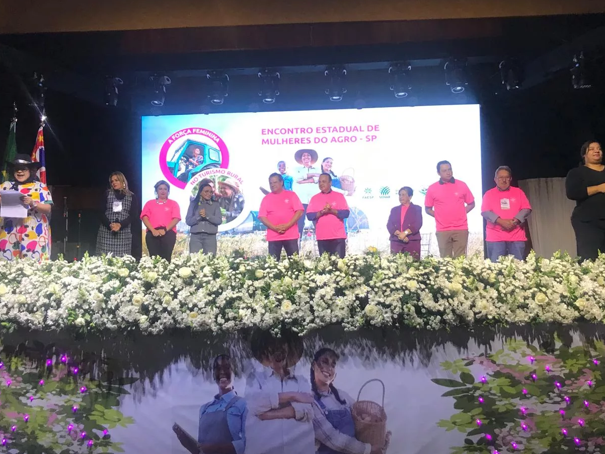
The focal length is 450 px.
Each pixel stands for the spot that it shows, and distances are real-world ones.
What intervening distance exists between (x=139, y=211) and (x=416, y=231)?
323 cm

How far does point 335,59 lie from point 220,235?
2.34 m

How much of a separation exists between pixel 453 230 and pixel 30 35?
4066 mm

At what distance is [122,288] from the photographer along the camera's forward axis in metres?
1.90

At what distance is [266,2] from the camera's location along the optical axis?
3.32m

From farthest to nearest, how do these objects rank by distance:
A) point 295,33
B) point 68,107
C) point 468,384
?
1. point 68,107
2. point 295,33
3. point 468,384

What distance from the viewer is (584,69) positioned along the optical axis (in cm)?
398

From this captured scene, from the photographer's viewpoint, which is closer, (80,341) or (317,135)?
(80,341)

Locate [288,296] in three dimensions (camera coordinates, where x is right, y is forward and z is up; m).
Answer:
(-0.06, 1.84, -0.28)

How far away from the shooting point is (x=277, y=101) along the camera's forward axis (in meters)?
5.18

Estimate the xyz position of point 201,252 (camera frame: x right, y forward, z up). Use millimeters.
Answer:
(-494, 2208, -124)

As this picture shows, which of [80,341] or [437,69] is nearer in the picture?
[80,341]

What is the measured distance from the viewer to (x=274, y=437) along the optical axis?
182 centimetres

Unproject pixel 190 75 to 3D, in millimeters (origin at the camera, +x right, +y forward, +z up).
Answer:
(-1298, 5195, 1753)

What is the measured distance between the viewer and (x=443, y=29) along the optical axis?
3428mm

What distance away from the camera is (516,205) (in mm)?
4028

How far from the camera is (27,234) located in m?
3.40

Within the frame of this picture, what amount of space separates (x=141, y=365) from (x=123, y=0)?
280 cm

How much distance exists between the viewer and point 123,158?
533cm

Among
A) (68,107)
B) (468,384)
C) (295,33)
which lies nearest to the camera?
(468,384)

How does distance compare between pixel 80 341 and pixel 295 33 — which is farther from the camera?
pixel 295 33

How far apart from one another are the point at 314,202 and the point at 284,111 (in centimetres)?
134

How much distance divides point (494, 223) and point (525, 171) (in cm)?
159
